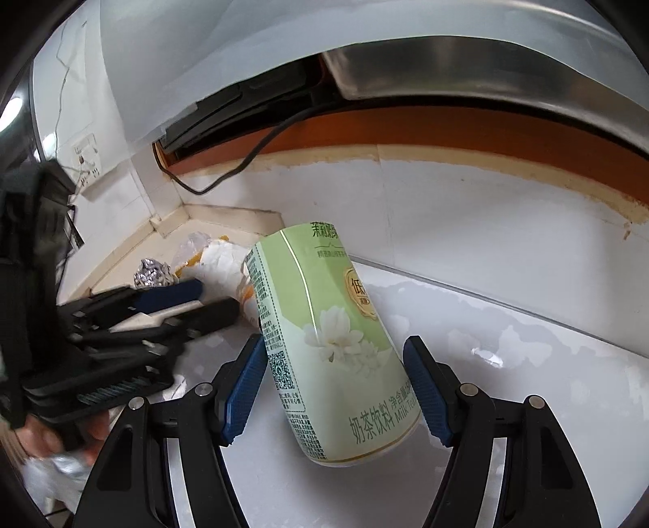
For the spot at pixel (485, 158) versus the green milk-tea carton located at (332, 345), closer to the camera is the green milk-tea carton located at (332, 345).
Relative to the camera, the white countertop located at (507, 365) sits at a depth of 13.6 cm.
The spot at pixel (529, 344) appears at a camera distance of 13.9 cm.
The camera sees the spot at pixel (228, 454) at a depth of 13.4 cm.
Comparing the spot at pixel (414, 201) and the spot at pixel (261, 177), the smaller distance from the camera belongs to the spot at pixel (414, 201).
Between the spot at pixel (220, 347) and the spot at pixel (432, 208), the greater distance from the camera belongs to the spot at pixel (220, 347).
The estimated distance from the spot at pixel (432, 208) to the white countertop located at (507, 365) is 12.7 cm.
